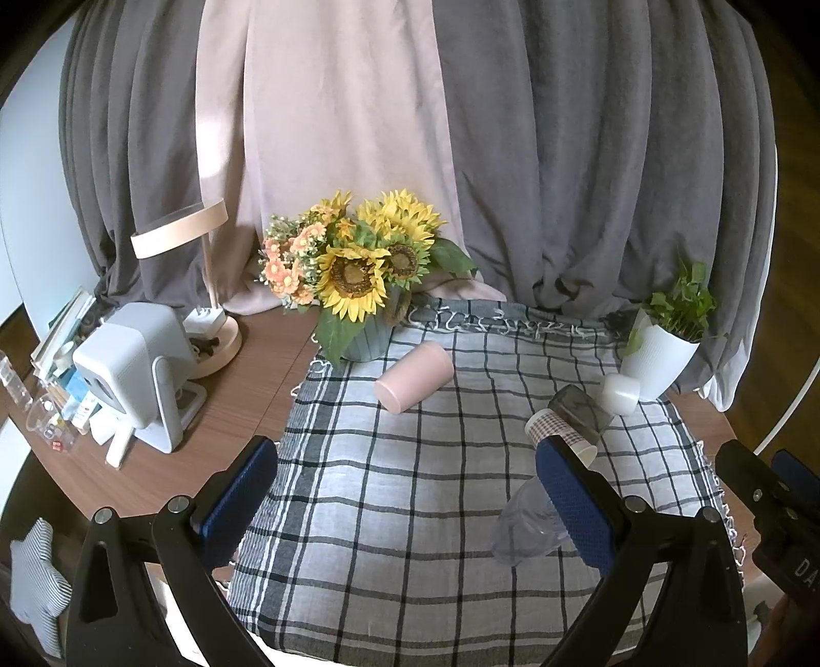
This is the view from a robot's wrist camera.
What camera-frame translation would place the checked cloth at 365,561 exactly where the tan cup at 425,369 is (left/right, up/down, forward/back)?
right: 6.7 centimeters, then up: 19.1 centimeters, then forward: 15.3 centimeters
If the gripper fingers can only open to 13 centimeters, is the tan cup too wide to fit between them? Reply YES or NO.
NO
